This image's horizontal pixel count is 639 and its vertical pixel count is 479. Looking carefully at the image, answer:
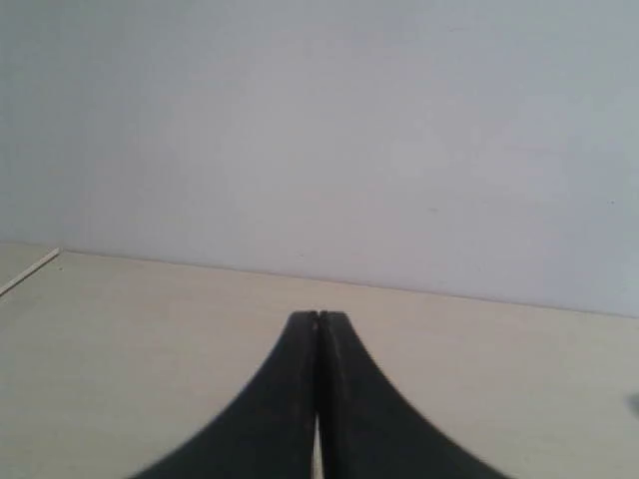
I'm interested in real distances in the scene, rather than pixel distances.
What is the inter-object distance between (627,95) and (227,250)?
0.522 meters

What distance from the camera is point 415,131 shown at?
588 mm

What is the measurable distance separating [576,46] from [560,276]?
293mm

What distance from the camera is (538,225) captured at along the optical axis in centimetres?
62.7

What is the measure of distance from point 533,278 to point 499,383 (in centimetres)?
20.7

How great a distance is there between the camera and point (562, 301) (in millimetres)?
671

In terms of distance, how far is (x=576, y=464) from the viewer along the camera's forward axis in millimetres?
407

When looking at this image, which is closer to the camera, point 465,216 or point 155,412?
point 155,412

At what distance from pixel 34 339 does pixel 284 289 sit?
290mm

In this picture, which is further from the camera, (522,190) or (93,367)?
(522,190)

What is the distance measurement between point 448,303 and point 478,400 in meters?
0.194

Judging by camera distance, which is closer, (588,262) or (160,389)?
(160,389)

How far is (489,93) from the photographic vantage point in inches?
22.15

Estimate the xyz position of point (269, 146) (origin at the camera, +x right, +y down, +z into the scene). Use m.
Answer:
(-0.060, -0.089, 0.612)

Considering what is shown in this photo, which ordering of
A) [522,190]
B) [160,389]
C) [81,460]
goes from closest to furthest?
1. [81,460]
2. [160,389]
3. [522,190]

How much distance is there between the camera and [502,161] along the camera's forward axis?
596mm

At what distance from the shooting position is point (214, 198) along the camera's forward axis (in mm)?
650

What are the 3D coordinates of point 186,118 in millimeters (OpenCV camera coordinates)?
(-161, -122, 606)

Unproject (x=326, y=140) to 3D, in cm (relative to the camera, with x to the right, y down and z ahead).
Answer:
(1.2, -9.5, 60.1)

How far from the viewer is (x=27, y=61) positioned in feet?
1.947

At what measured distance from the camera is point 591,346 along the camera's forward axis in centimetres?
58.4

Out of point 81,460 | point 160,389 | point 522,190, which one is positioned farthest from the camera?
point 522,190

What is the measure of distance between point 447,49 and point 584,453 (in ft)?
1.354
